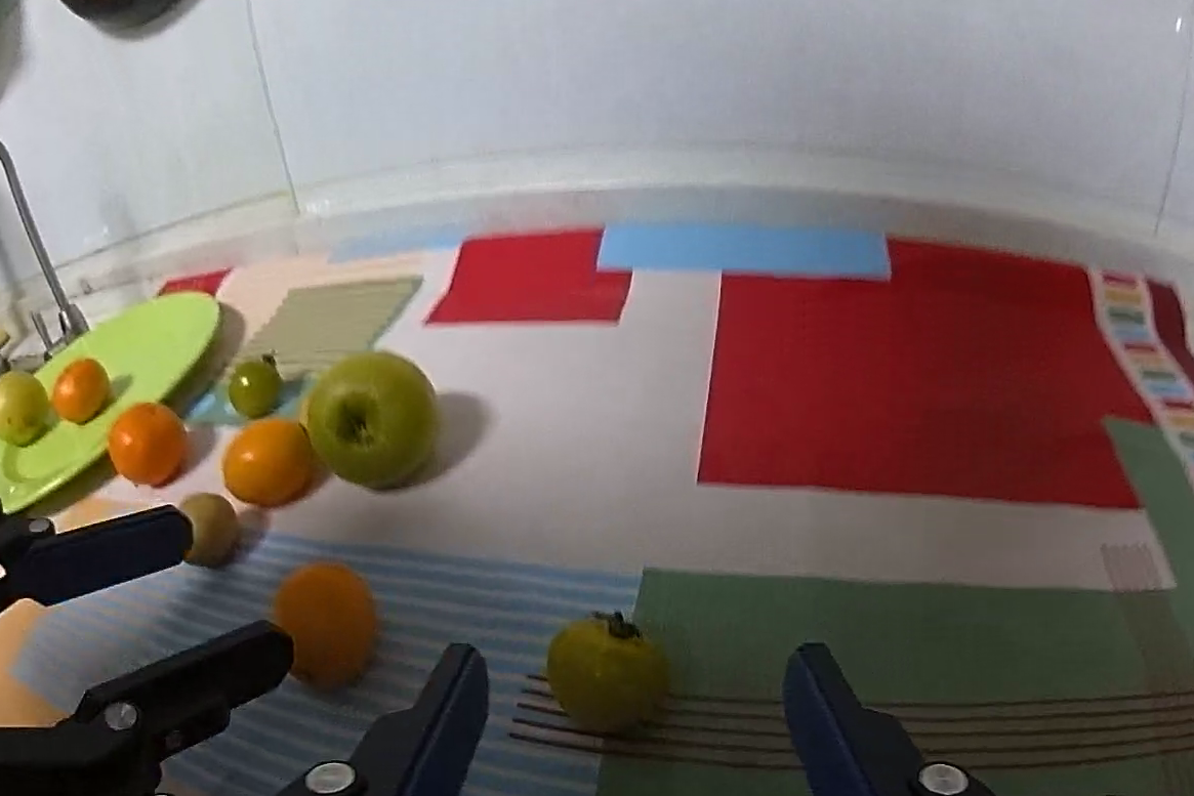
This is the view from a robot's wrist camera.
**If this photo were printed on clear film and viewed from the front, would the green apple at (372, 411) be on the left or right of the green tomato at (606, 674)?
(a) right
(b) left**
b

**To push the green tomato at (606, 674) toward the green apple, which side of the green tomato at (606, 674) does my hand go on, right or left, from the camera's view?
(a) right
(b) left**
a

